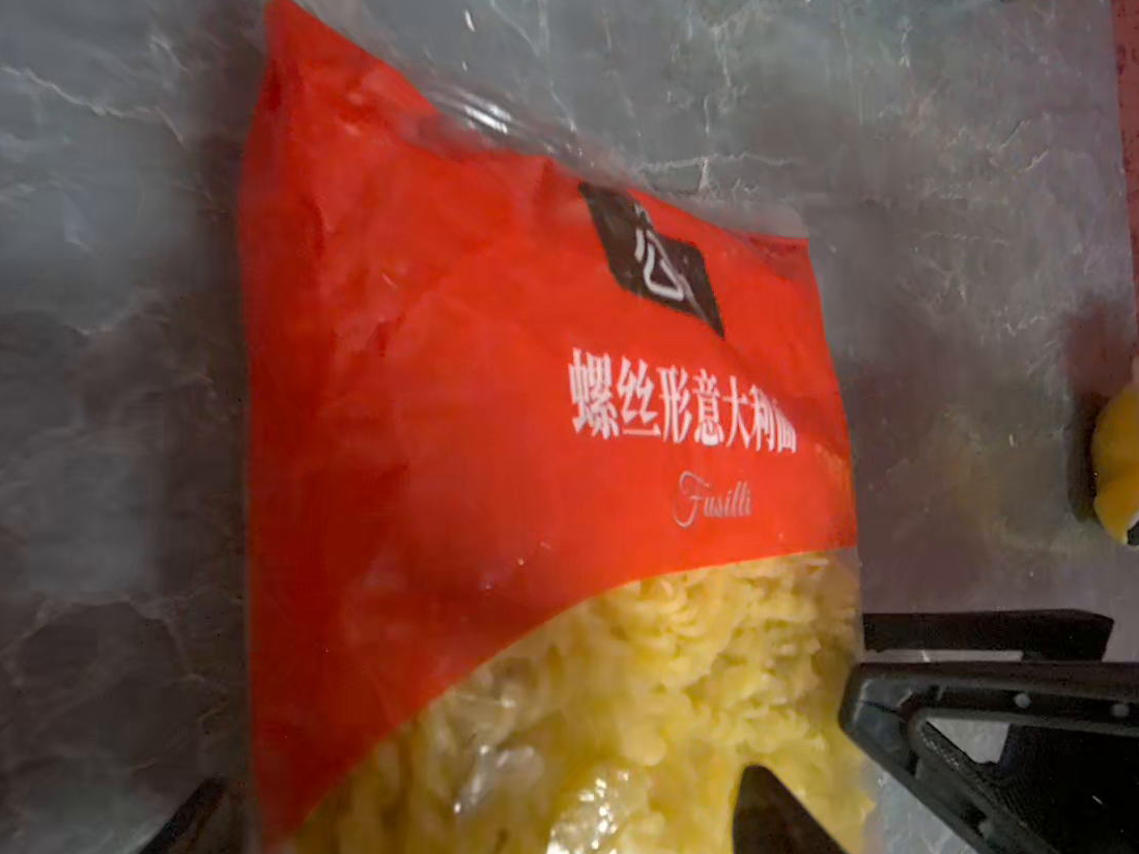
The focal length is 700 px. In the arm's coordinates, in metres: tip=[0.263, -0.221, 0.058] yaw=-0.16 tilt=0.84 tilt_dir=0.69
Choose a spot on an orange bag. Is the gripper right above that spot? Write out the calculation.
Orange bag: at (545, 448)
Where the gripper would land: (453, 799)
Offset right in the image ≈ 0.018 m
Offset up in the image ≈ 0.047 m
Image right, in the arm's axes = (cos(yaw), sin(yaw)) = (cos(-0.16), sin(-0.16)) = (0.987, -0.159)
Image up, in the arm's axes = (-sin(yaw), cos(yaw)) = (0.159, 0.987)
Move = offset right · image right + offset up · image up = 0.018 · (0.987, -0.159) + 0.047 · (0.159, 0.987) = (0.025, 0.044) m
New position = tip + move = (0.263, -0.221) + (0.025, 0.044) = (0.288, -0.177) m
Distance to move = √(0.025² + 0.044²) = 0.051 m
Lined up (within 0.02 m)? 0.051 ≥ 0.02, so no
